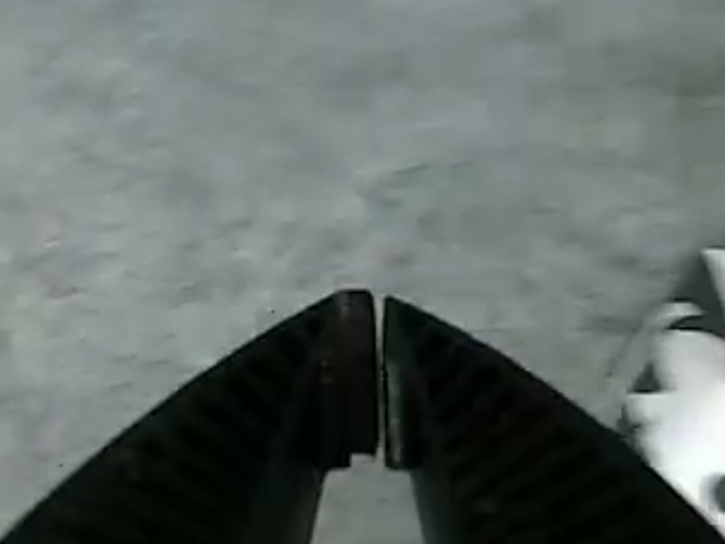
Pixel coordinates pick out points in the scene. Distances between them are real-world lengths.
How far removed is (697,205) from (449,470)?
0.118m

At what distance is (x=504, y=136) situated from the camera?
0.648 feet

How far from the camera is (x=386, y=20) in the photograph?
19.0cm

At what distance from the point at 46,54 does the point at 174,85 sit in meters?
0.023

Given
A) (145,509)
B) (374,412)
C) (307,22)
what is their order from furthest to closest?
(307,22)
(374,412)
(145,509)

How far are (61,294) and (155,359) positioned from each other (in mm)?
22

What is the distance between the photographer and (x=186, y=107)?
0.197m

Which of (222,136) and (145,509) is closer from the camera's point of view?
(145,509)

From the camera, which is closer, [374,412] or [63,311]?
[374,412]

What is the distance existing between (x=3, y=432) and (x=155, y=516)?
5.42 inches

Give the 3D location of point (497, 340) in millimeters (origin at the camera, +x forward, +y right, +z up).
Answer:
(214, 26, -13)

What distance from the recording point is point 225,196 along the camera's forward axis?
20.3cm

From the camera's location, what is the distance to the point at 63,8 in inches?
7.50

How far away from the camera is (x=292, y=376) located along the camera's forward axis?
0.117 meters

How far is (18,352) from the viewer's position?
0.709 feet

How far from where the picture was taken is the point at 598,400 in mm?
220

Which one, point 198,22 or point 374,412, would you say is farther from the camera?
point 198,22

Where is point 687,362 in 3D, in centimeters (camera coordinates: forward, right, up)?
(21.1, 6.2, -1.7)

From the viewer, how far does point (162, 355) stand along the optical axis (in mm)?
216

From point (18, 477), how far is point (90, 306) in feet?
0.133

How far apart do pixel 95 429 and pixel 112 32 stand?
0.079 metres

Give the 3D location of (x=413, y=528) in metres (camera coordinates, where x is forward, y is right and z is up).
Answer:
(0.230, 0.010, -0.052)

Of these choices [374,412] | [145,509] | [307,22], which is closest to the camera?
[145,509]
